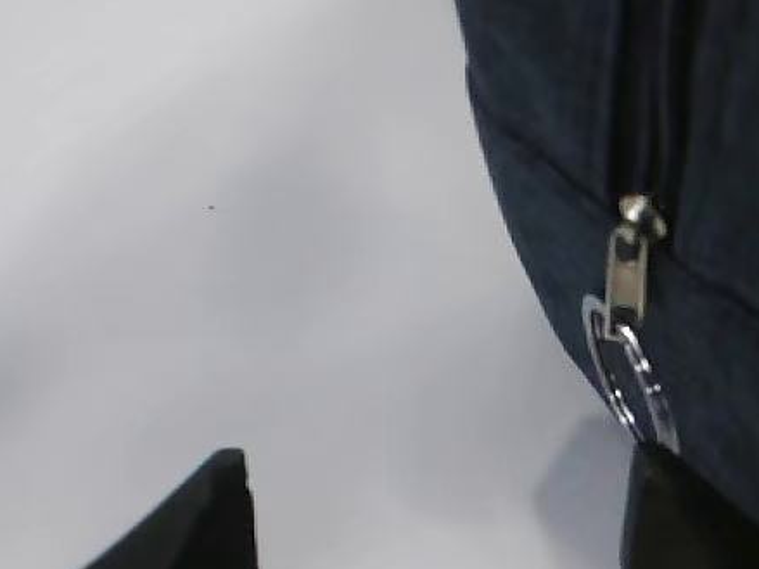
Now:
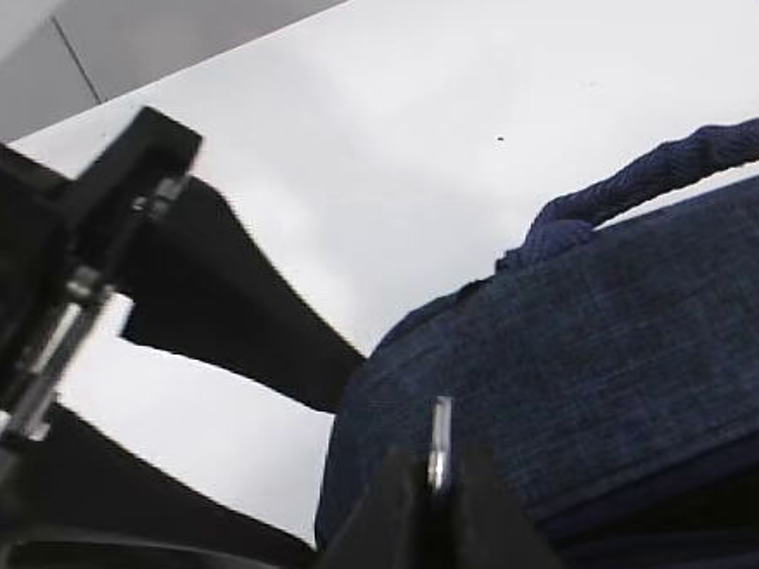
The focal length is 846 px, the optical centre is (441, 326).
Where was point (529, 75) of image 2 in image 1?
out of view
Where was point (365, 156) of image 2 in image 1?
out of view
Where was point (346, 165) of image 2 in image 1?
out of view
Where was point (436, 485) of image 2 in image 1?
on the gripper
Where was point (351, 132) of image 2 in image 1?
out of view
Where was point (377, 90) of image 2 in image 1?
out of view
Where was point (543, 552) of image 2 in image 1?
on the gripper
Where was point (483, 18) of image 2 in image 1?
out of view
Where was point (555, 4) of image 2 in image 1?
out of view
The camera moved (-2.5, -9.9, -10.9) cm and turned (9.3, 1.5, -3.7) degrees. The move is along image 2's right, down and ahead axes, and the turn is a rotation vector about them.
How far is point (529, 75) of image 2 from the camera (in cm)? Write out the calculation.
Same point in image 1: out of view, so can't triangulate
Depth ≈ 60.4 cm
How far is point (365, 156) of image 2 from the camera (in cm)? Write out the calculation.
Same point in image 1: out of view, so can't triangulate
Depth ≈ 57.5 cm
